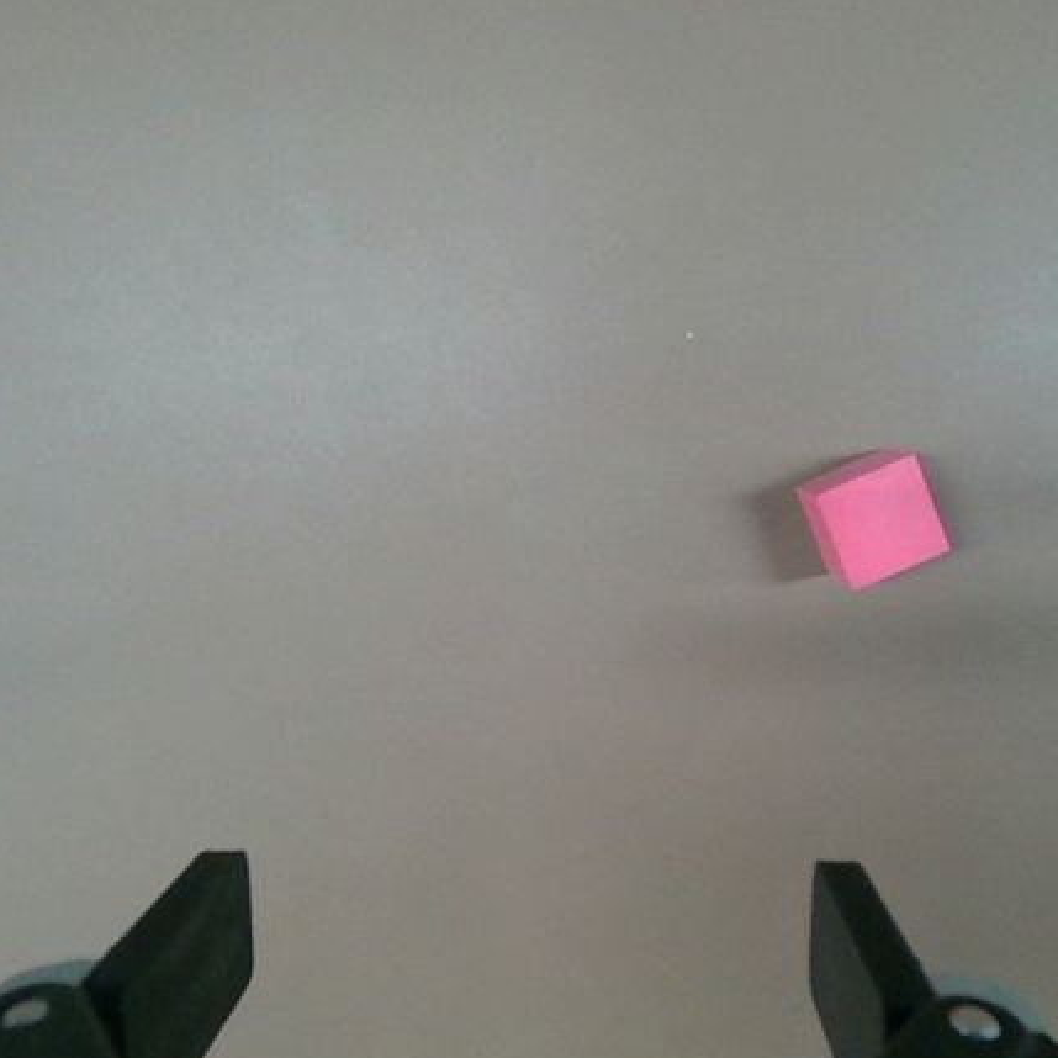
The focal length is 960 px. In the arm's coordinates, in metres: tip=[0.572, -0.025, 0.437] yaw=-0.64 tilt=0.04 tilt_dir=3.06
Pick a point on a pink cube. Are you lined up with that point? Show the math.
Pink cube: pixel (871, 516)
Where the gripper would land: (600, 575)
Offset right in the picture ≈ 0.153 m
Offset up in the picture ≈ 0.039 m
Picture right, in the arm's axes = (cos(yaw), sin(yaw)) = (cos(-0.64), sin(-0.64)) = (0.802, -0.597)
Picture up, in the arm's axes = (-sin(yaw), cos(yaw)) = (0.597, 0.802)
Move = offset right · picture right + offset up · picture up = 0.153 · (0.802, -0.597) + 0.039 · (0.597, 0.802) = (0.146, -0.060) m
New position = tip + move = (0.572, -0.025) + (0.146, -0.060) = (0.718, -0.085) m
Distance to move = √(0.146² + (-0.060)²) = 0.158 m
Lined up (within 0.02 m)? 0.158 ≥ 0.02, so no
